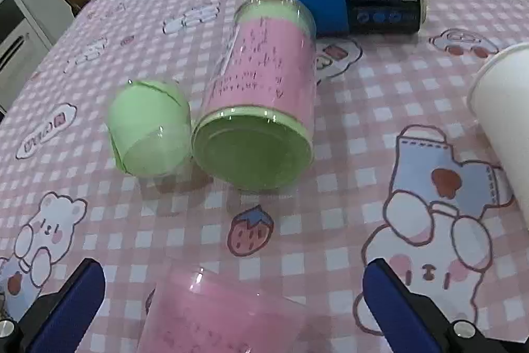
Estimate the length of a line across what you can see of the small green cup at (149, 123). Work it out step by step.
Actual size ≈ 6.7 cm
Endpoints: (149, 80), (149, 179)
Size in pixels = 179 - 80 = 99 px
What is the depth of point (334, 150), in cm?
20.1
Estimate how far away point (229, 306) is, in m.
0.10
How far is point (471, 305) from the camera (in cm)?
12.0
